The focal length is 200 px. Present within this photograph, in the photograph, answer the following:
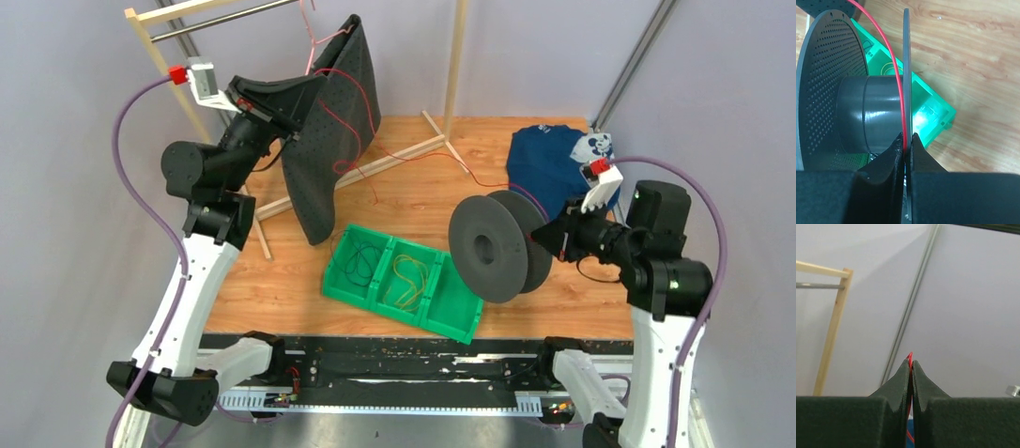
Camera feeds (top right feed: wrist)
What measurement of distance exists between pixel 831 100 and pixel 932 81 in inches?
14.31

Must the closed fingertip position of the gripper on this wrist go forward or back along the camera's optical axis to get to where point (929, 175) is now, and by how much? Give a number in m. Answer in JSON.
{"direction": "back", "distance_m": 0.116}

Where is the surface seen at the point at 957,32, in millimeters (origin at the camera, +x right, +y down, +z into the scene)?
(122, -195, 483)

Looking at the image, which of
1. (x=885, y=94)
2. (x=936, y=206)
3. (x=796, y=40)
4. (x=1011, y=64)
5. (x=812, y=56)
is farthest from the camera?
(x=796, y=40)

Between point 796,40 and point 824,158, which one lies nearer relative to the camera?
point 824,158

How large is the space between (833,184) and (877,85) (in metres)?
0.139

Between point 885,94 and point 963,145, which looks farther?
point 963,145

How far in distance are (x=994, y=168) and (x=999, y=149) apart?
0.040 meters

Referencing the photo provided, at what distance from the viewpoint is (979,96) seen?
0.442 meters

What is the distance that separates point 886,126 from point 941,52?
380 millimetres

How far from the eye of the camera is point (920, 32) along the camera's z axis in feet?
1.712

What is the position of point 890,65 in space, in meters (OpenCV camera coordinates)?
(-0.045, -0.123, 0.527)

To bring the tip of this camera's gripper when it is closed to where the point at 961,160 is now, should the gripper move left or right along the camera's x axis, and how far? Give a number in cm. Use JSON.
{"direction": "right", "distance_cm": 11.8}

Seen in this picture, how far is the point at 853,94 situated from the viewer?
0.164 m

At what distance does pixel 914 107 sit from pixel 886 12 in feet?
0.968

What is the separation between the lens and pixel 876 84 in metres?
0.168

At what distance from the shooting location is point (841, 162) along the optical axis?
163 millimetres

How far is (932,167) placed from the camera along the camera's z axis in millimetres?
82

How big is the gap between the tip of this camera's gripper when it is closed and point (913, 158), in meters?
0.055

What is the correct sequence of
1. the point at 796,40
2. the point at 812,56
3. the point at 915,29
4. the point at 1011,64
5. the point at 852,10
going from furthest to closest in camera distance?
1. the point at 796,40
2. the point at 852,10
3. the point at 915,29
4. the point at 1011,64
5. the point at 812,56

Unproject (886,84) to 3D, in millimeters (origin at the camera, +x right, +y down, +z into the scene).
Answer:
(-18, -23, 167)

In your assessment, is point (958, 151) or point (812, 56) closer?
point (812, 56)

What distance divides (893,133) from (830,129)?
0.152 ft

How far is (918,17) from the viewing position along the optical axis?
0.531 meters

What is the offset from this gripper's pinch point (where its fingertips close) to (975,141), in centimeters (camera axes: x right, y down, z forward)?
(14.6, 4.5, 28.2)

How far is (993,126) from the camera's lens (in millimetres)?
422

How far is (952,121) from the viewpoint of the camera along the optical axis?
45.6cm
